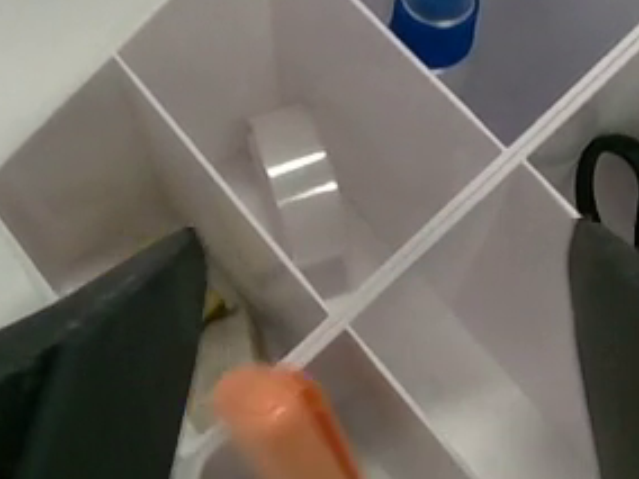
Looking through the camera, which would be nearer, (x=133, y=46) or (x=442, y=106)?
(x=442, y=106)

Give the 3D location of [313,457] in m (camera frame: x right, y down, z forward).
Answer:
(-0.001, 0.045, 0.192)

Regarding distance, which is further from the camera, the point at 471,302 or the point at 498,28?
the point at 471,302

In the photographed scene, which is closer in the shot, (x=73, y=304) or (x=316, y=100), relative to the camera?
(x=73, y=304)

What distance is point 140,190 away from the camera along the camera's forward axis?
0.947ft

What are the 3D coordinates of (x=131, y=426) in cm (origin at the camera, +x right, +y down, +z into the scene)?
(-2.3, 2.3, 11.8)

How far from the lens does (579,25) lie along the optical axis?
21.5 centimetres

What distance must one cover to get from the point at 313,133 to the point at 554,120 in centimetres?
9.8

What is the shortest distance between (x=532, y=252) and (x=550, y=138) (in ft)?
0.101

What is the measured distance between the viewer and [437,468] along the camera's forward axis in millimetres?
214

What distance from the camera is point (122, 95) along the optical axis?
246 millimetres

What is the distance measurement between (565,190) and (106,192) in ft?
0.452

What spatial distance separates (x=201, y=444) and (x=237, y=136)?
0.120 metres

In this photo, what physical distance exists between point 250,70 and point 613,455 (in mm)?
184

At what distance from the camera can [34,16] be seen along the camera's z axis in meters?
0.347

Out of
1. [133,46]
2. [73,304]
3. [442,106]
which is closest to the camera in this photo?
[73,304]

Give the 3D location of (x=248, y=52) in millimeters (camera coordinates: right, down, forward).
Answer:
(-21, -56, 266)

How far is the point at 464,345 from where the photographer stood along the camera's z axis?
295 millimetres

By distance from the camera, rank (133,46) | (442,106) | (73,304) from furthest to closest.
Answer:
(133,46)
(442,106)
(73,304)

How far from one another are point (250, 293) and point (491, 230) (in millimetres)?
81

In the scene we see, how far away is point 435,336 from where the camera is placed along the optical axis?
296mm

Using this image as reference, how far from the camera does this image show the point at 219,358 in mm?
293

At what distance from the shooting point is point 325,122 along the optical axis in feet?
0.894
